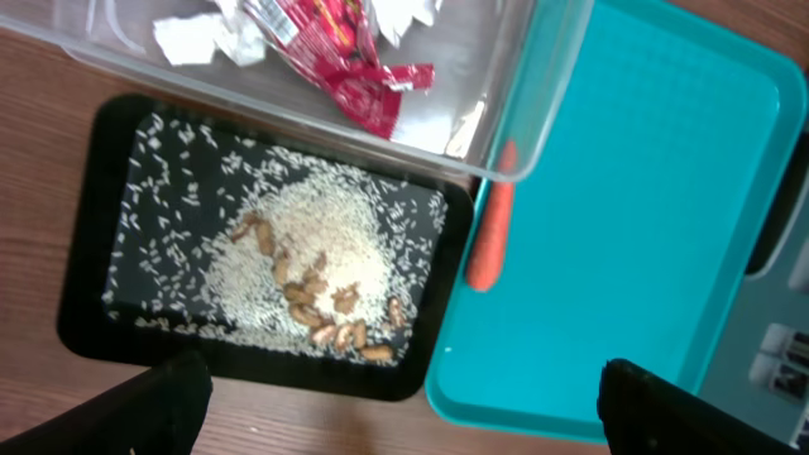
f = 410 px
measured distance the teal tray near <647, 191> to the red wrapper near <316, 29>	33cm
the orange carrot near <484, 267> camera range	35cm
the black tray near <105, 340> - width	21cm
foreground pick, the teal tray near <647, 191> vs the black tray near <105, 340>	The black tray
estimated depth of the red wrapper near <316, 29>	28cm
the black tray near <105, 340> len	29cm
